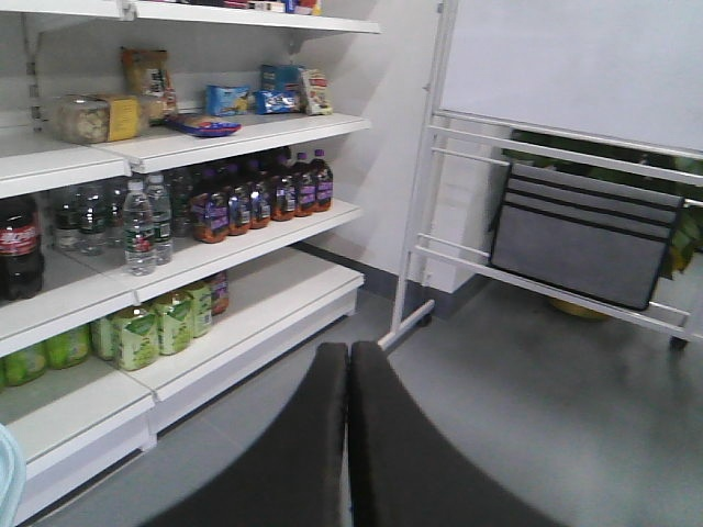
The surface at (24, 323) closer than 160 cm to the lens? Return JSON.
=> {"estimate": true}
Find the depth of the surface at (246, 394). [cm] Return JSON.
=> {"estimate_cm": 156}
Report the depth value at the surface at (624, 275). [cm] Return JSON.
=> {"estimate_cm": 134}
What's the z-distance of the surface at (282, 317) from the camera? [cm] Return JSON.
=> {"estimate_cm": 165}
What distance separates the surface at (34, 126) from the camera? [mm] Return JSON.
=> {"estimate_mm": 1256}
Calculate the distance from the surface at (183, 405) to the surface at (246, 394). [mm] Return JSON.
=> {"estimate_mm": 202}
